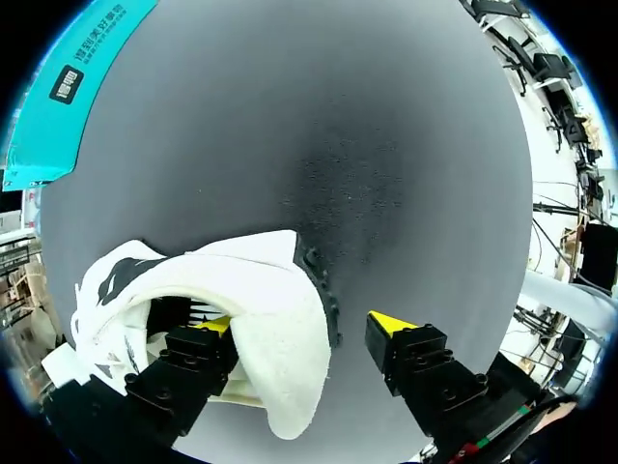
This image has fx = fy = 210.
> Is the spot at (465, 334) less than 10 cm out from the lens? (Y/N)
N.
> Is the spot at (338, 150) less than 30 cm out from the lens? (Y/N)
Y.
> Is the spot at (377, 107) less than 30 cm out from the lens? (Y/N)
Y.
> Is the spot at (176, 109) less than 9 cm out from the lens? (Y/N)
N.
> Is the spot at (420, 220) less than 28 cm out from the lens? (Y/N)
Y.
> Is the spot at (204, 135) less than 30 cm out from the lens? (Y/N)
Y.
